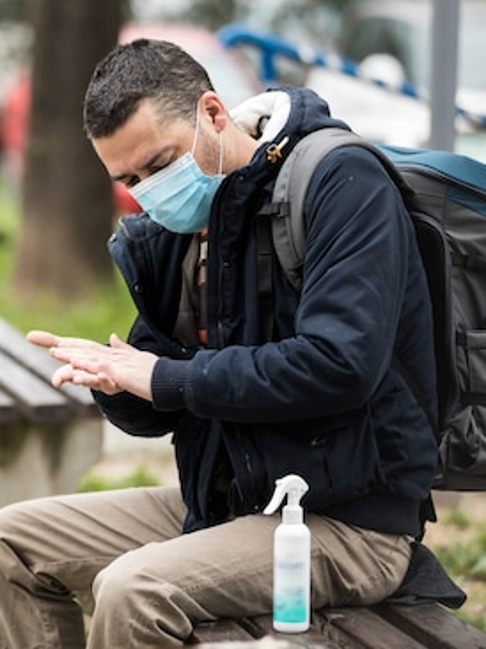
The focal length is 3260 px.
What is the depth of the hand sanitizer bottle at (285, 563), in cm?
598.8
